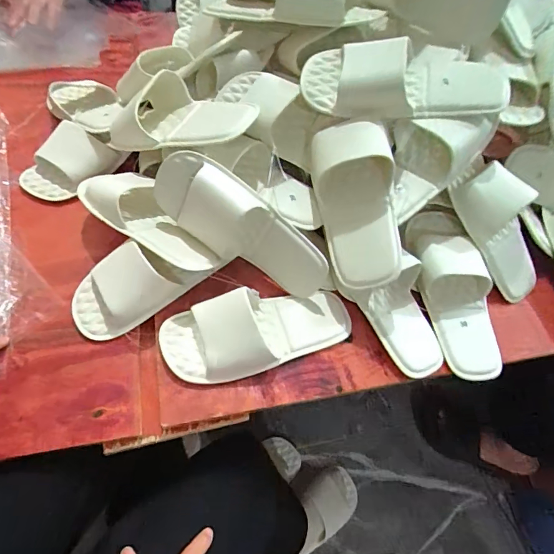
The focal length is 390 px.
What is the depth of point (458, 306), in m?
0.491
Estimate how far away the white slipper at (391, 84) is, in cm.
50.5
